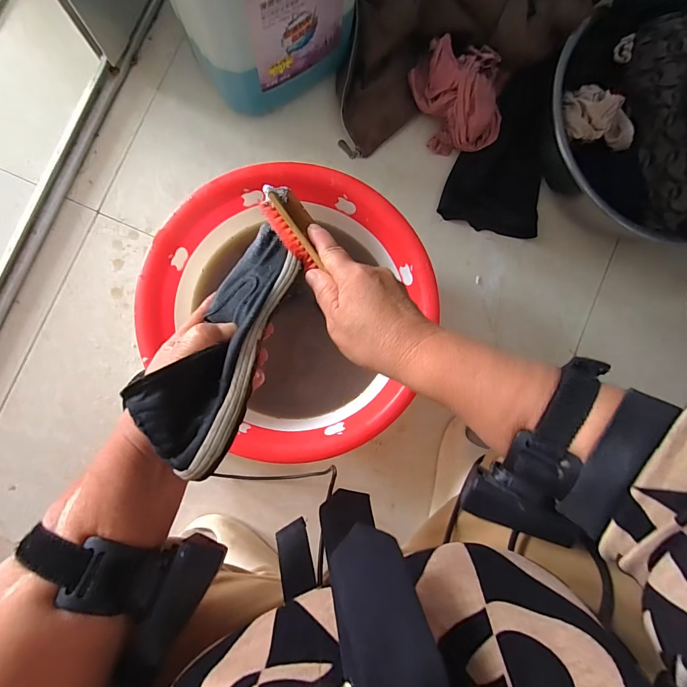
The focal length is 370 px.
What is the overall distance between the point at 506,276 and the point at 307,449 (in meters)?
0.440

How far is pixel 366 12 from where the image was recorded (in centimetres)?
52.2

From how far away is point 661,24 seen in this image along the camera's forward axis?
50.4 cm

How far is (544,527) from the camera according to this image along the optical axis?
0.771 feet

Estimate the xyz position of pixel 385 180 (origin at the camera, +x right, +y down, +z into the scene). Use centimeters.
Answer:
(6.9, -27.2, 60.9)

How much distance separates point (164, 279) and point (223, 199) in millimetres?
127

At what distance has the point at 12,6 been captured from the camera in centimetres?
56.6

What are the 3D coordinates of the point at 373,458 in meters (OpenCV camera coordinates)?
(0.048, 0.188, 0.594)

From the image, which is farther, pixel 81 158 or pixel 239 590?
pixel 81 158

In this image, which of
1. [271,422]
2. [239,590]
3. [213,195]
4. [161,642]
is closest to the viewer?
[161,642]

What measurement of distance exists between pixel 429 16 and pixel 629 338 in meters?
0.618

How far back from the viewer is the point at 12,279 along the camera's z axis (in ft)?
1.814

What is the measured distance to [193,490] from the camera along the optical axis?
0.565m

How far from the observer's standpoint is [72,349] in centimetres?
56.7

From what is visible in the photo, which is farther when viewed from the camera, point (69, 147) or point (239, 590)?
point (69, 147)

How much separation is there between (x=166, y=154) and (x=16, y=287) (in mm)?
305

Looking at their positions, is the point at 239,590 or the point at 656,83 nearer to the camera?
the point at 239,590

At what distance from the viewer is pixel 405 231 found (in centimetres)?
47.4

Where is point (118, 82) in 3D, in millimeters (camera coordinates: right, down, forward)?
(-353, -410, 573)

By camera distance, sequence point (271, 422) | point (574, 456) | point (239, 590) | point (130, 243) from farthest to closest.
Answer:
point (130, 243) > point (271, 422) > point (239, 590) > point (574, 456)

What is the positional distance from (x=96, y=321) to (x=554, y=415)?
625 mm

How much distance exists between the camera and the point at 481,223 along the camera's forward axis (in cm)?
61.3

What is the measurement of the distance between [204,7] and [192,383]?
431 mm
